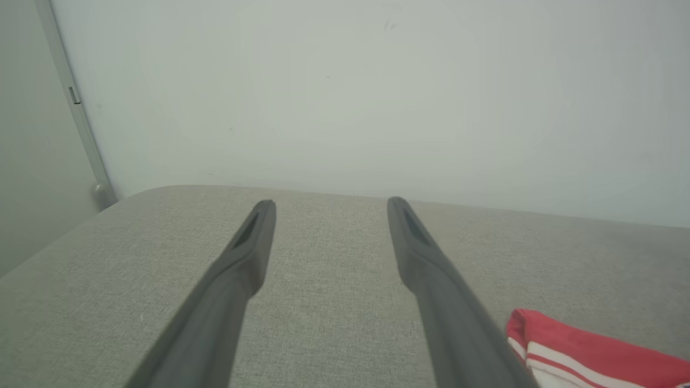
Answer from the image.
Estimate the distance from the camera to the point at 114,63. A rough figure will do.
Answer: 23 inches
What's the spatial distance between the point at 435,146 and the point at 376,110? A rough figure will do.
Answer: 6 inches
Depth comparison between the point at 57,342 and the point at 376,110: which is farther?
Answer: the point at 376,110
What distance is the point at 89,190 from the camera at? A rough figure will do.
Answer: 27 inches
the point at 435,146 or the point at 73,281 nearer to camera
Answer: the point at 73,281
Depth of the point at 63,151 from the viewer? A rough figure will do.
Answer: 24 inches
